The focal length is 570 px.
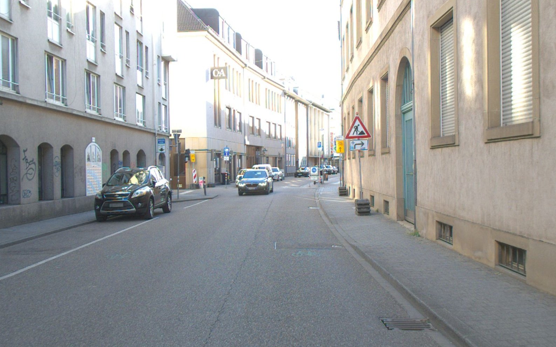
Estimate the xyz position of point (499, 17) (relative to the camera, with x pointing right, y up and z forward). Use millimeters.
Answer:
(3153, 2121, 8075)

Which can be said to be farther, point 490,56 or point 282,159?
point 282,159

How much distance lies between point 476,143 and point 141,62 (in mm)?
23860

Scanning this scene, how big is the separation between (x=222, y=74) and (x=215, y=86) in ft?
8.47

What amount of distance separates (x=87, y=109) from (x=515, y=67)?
17481 millimetres

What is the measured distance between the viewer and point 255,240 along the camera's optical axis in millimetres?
12168

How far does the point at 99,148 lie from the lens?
22.8m

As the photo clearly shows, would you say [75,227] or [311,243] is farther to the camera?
[75,227]

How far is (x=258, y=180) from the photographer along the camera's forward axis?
32.8 m

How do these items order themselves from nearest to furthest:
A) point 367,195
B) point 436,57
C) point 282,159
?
point 436,57 < point 367,195 < point 282,159

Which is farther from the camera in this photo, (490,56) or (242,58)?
(242,58)

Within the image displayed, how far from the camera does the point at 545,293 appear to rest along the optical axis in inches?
251

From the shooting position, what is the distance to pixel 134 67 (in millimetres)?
27869

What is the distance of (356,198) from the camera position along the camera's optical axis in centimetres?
2556

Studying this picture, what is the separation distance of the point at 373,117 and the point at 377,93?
2.21 meters

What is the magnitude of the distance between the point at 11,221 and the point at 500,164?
43.3ft

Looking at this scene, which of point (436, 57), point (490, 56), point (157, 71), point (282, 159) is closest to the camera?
point (490, 56)

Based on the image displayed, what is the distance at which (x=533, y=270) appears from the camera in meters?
6.87

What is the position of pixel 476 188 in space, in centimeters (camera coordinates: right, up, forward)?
(307, -22, 875)

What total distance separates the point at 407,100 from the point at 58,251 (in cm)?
906

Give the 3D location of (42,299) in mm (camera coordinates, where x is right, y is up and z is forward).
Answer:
(-2889, -1477, 6939)

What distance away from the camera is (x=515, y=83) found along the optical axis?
25.4 ft

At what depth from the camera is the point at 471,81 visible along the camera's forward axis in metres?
8.90
